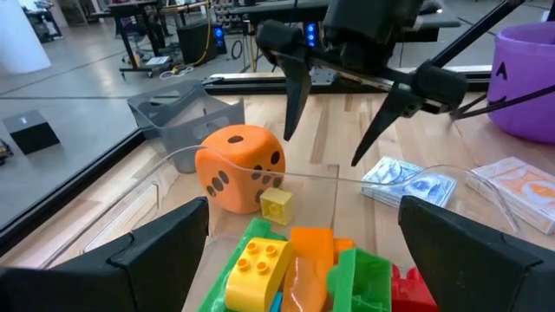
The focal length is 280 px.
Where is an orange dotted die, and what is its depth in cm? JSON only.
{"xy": [244, 143], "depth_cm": 31.2}
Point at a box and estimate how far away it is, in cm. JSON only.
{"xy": [29, 129], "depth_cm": 248.0}
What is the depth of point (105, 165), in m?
0.447
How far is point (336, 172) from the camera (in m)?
0.386
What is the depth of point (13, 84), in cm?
421.3
